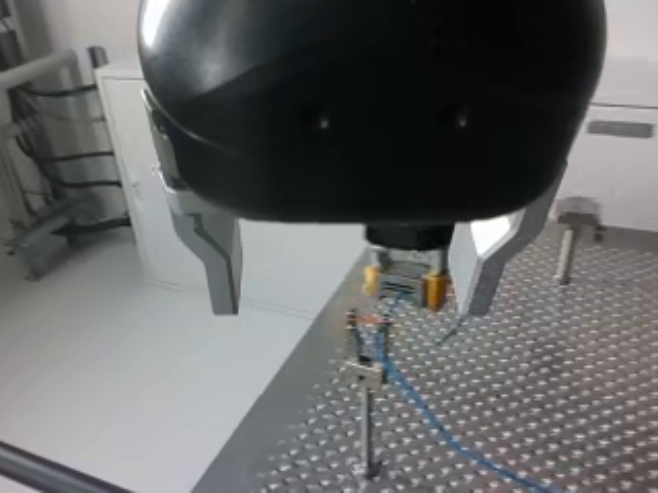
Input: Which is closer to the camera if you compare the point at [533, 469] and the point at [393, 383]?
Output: the point at [533, 469]
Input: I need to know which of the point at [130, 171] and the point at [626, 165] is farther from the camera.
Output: That's the point at [130, 171].
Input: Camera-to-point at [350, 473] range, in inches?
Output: 21.2 inches.
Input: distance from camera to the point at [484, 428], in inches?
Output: About 22.8 inches.
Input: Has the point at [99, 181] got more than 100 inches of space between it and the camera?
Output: nope
